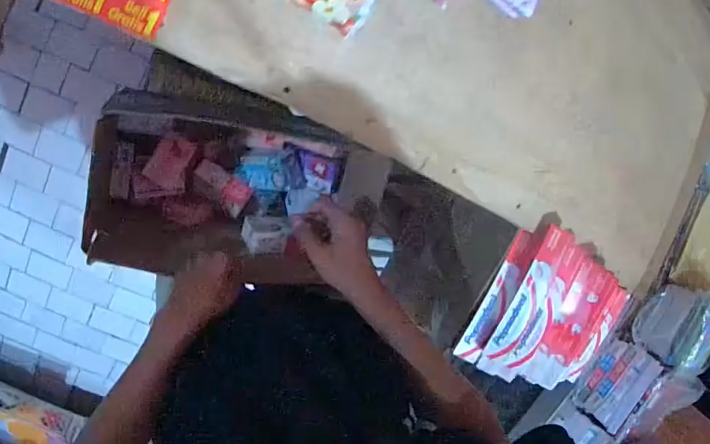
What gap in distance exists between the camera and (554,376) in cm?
74.2

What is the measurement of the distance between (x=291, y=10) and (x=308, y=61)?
0.195ft

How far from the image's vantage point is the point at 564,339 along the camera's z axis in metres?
0.73

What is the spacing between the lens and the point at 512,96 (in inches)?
23.21

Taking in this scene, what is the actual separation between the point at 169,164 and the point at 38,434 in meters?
0.92

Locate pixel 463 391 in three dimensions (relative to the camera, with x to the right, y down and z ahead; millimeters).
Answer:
(124, 182, 465)

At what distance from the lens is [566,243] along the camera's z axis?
0.68m

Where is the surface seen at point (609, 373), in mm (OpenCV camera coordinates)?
(609, 361, 909)

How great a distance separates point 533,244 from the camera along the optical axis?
0.71 m

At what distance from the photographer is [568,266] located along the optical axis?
2.296 ft

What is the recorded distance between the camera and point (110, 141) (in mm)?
656

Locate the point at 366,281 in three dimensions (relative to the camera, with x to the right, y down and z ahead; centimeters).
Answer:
(1.4, 6.8, 52.4)

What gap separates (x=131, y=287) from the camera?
1.32 m

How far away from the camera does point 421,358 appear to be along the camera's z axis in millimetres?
485
